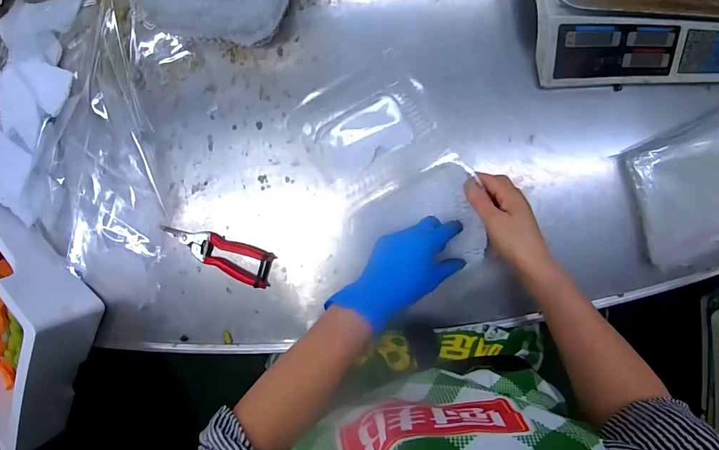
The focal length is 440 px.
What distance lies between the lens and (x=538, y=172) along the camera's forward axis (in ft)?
1.696

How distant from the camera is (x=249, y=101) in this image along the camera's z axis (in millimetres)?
547

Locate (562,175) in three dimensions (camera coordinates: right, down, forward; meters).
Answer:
(0.260, -0.058, 0.513)

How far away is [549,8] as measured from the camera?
0.413 meters

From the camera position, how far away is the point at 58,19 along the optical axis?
0.580m

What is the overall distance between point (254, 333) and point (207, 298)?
8.3 cm

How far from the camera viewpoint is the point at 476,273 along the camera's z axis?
0.564 m

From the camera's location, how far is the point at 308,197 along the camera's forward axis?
55.1 centimetres

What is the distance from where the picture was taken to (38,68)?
0.564 m

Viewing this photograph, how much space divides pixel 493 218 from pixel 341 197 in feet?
0.637

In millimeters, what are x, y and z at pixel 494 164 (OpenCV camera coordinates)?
(168, -74, 522)

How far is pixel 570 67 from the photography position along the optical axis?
467 mm

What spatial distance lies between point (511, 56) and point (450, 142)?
14.1 cm

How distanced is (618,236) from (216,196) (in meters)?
0.544

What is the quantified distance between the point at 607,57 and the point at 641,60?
0.178 ft

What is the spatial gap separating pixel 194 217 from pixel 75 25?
416 mm

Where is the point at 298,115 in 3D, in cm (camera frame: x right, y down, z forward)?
(-7.8, -13.8, 54.0)

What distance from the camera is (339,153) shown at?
538 mm
